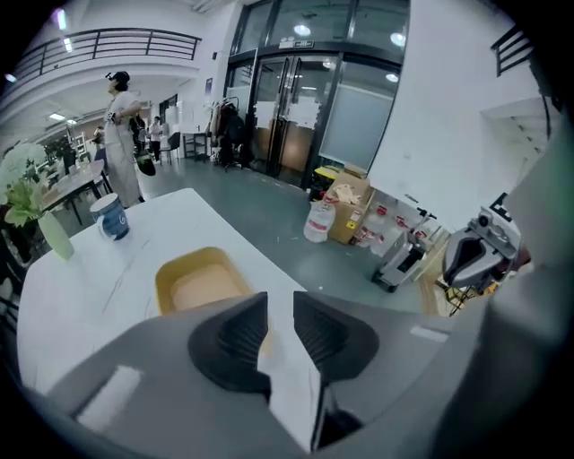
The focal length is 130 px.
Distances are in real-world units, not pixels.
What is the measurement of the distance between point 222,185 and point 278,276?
2.295 meters

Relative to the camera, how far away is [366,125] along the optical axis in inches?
62.12

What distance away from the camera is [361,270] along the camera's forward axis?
1247 mm

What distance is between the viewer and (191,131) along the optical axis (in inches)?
102.81

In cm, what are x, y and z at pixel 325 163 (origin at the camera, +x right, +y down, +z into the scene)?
(71.5, -110.8, 219.3)

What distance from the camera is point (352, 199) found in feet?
4.384

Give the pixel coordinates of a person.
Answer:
(121, 134)

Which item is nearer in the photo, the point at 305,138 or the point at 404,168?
the point at 404,168

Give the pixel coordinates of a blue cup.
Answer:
[112, 216]

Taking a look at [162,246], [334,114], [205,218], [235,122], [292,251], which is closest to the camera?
[162,246]

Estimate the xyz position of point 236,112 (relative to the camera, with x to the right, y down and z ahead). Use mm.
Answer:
(-923, -2207, 2069)

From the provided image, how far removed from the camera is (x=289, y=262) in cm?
120.2

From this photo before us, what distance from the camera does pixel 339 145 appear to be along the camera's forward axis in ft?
6.320

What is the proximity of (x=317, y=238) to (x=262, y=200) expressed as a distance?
3.287 feet

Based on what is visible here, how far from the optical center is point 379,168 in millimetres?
1526

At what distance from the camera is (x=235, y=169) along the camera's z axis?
276.0cm

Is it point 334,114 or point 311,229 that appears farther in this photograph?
point 334,114

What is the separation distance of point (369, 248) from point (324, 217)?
816 millimetres

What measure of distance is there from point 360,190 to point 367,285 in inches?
40.34
